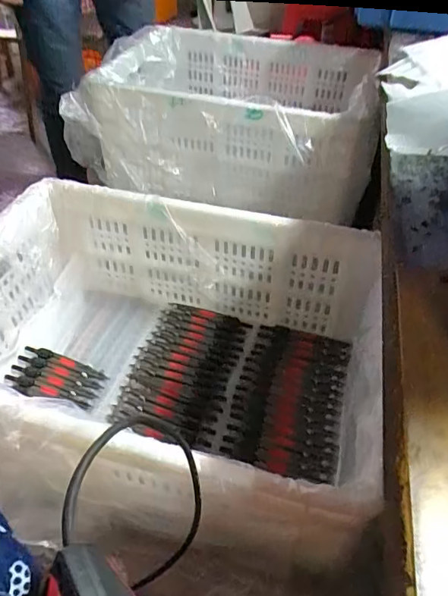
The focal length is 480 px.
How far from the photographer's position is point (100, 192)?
0.620 meters

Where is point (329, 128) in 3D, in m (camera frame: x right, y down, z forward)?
(0.160, -0.257, 0.723)

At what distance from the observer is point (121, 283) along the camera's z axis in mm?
732

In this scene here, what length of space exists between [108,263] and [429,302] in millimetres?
515

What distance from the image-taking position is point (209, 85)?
1.092 metres

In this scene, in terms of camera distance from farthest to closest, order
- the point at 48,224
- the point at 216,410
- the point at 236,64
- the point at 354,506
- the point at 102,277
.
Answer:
the point at 236,64, the point at 102,277, the point at 48,224, the point at 216,410, the point at 354,506

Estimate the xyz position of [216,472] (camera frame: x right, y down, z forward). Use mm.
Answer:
(-5, 128, 350)

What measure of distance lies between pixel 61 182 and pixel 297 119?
36.3cm

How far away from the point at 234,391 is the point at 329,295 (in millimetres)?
179

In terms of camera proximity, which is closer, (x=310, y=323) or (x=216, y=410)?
(x=216, y=410)

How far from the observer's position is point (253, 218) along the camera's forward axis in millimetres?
588

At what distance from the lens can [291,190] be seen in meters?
0.858

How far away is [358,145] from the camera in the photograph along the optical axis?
706mm

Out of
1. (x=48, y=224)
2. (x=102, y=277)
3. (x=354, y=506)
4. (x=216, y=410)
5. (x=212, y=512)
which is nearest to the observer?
(x=354, y=506)

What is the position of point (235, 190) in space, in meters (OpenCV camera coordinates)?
(0.020, -0.196, 0.871)

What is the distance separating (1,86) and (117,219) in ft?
6.663

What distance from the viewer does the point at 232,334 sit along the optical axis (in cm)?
67.9

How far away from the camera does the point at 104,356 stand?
0.651 meters

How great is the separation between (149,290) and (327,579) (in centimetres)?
46.2

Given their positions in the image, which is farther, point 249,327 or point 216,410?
point 249,327

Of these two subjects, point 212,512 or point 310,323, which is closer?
point 212,512

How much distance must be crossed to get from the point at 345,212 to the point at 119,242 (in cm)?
40.3

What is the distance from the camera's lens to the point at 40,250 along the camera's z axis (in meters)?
0.647
